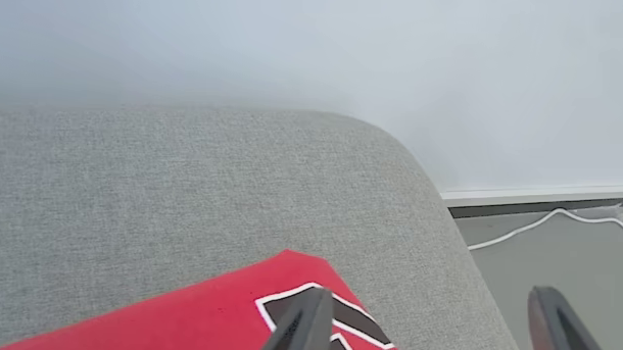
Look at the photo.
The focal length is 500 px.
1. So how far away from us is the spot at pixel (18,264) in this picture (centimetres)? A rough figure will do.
Its depth is about 27 cm.
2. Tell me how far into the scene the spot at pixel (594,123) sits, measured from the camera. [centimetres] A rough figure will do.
71 cm, roughly.
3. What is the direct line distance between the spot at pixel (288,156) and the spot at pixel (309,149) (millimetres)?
Around 21 mm.
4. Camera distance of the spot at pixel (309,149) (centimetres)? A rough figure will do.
Around 39 cm.
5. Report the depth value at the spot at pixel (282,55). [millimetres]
That's 519 mm.
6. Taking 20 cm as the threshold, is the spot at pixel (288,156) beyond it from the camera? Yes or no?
Yes
